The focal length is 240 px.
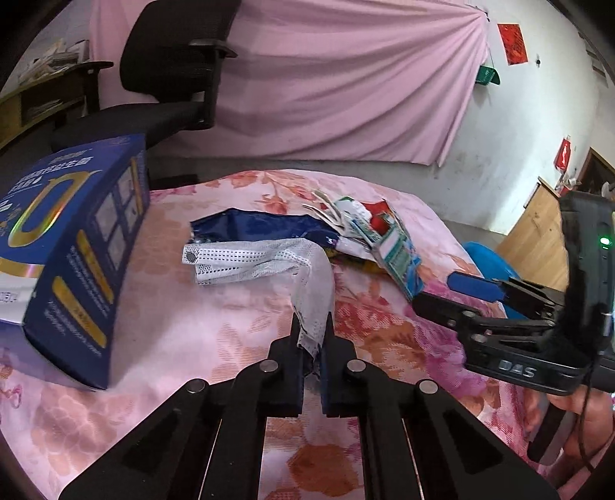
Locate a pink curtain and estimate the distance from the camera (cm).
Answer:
(346, 85), 79.4 cm

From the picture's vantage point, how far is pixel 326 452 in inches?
3.55

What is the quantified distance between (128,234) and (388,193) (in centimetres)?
36.0

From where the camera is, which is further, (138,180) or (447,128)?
(447,128)

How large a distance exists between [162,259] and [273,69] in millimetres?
916

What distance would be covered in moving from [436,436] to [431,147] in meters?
1.35

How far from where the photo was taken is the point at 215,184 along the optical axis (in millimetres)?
261

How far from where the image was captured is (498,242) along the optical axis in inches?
68.23

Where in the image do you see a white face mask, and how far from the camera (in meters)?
(269,265), 0.132 meters

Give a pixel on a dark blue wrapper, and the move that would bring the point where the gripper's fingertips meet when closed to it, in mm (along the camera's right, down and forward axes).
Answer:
[261,227], offset (-32, -57, 30)

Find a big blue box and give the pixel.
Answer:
[65,246]

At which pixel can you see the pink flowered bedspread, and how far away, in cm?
(185, 339), 11.6 cm

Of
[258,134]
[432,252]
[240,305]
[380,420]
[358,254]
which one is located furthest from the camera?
[258,134]

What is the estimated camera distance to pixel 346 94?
2.710ft

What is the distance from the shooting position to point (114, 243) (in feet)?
0.38

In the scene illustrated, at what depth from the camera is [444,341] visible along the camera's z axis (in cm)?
15.5

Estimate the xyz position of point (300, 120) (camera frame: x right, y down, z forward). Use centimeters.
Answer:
(-3.5, -58.8, 87.4)

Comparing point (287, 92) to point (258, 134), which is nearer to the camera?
point (287, 92)

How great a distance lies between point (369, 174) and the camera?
120.5cm

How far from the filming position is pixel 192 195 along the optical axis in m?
0.23

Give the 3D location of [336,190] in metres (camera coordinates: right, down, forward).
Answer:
(0.038, -0.097, 0.320)

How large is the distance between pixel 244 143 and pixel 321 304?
0.98 meters
